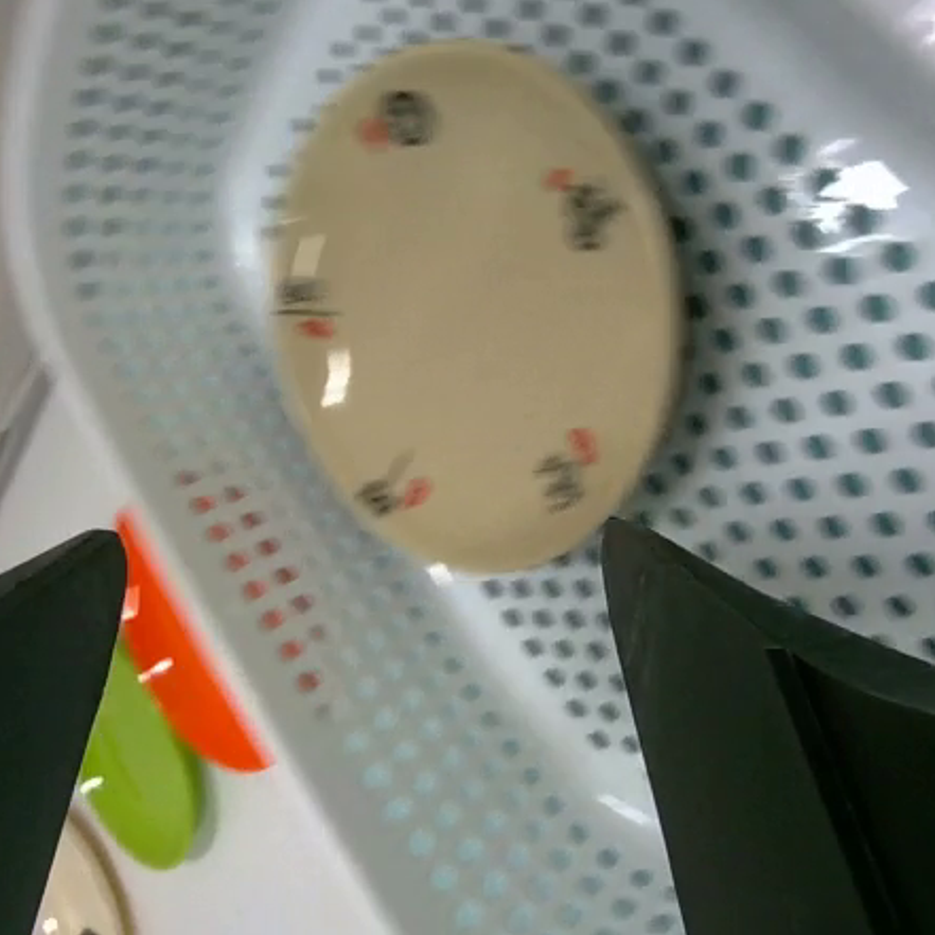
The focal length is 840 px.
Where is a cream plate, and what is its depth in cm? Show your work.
Location: (475, 270)
Edges: (436, 45), (516, 569)
Size in pixels = √((516 - 436)² + (569 - 45)²) = 530 px
Physical size ≈ 14.5 cm
Depth = focal length × physical size / size in pixels = 840 × 14.5 / 530 = 23.0 cm
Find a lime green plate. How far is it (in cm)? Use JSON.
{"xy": [140, 779], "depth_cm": 52.3}
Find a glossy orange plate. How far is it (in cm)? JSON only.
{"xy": [172, 662], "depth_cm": 45.0}
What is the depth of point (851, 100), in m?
0.185
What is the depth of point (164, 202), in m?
0.320
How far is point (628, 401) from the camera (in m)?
0.213
